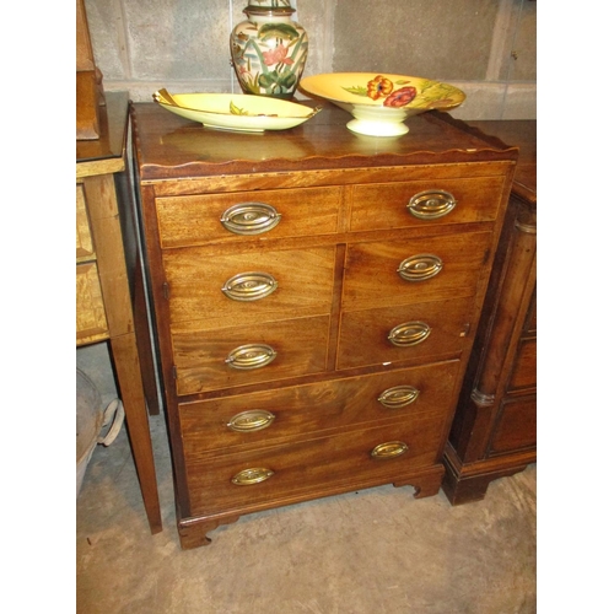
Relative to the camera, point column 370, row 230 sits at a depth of 1.45 meters.
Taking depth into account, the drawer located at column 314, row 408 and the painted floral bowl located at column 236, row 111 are 0.60 meters apart.
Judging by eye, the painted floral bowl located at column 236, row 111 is 1.52 meters from the camera.
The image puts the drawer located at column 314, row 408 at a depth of 1.63 meters.
